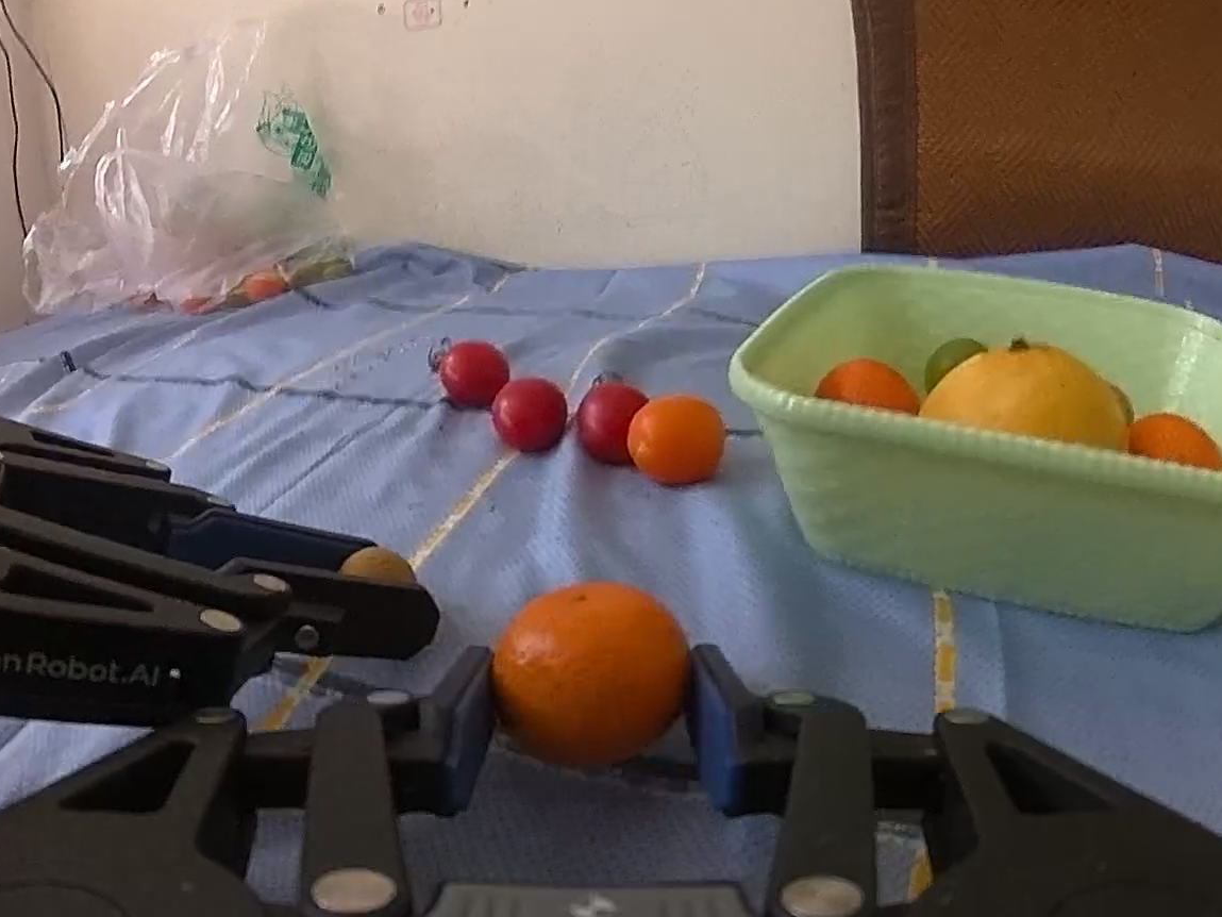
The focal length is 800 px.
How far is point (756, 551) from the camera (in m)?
0.218
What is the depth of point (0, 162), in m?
0.686
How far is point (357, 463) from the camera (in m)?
0.297
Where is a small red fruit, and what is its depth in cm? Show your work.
Location: (531, 411)
Edges: (491, 415), (567, 415)
Size in pixels = 567 - 491 = 76 px
Physical size ≈ 2.8 cm
Distance = focal length · physical size / size in pixels = 800 · 2.8 / 76 = 29.5 cm
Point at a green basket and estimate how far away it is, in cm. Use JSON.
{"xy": [1027, 520], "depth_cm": 16.6}
